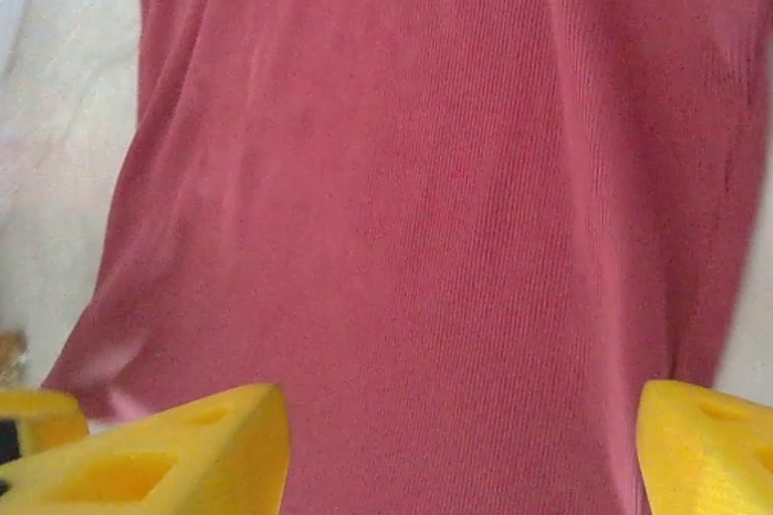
How far forward, along the gripper's axis, is the red cloth at pixel (439, 182) from the tips of the jaws? Use a full sentence.

Along where the gripper points, the separation between its tips and the red cloth at pixel (439, 182) is 124 mm.

Exercise: find the lateral displacement from the fingertips to the red cloth at pixel (439, 182). Use a full sentence.

Laterally, the red cloth at pixel (439, 182) lies away from the gripper tips by 6 mm left.

